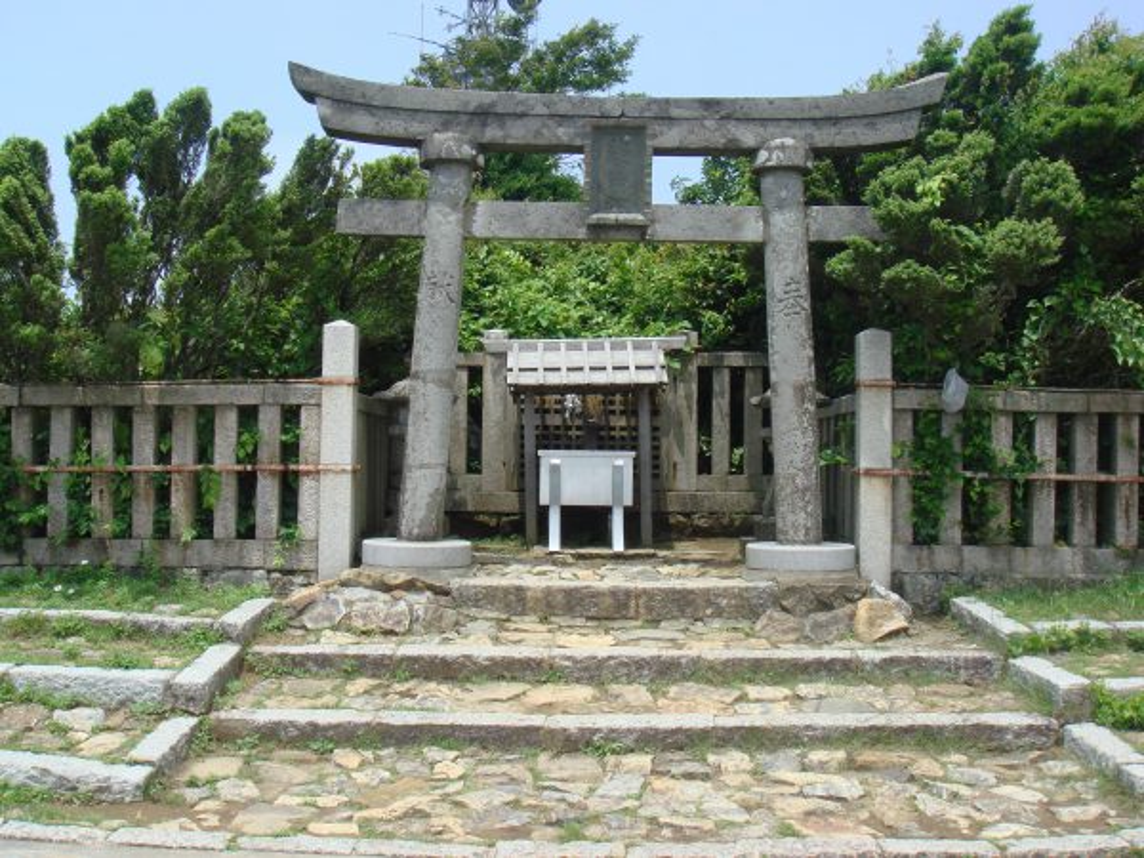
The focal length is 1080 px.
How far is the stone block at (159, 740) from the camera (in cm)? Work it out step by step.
Edge pixels: (141, 765), (196, 717)
Physical size ≈ 38.2 cm
Size in pixels = √((196 − 141)² + (765 − 717)²) = 73 px
Distance = focal length × physical size ÷ size in pixels = 1080 × 38.2 ÷ 73 = 565.2 cm
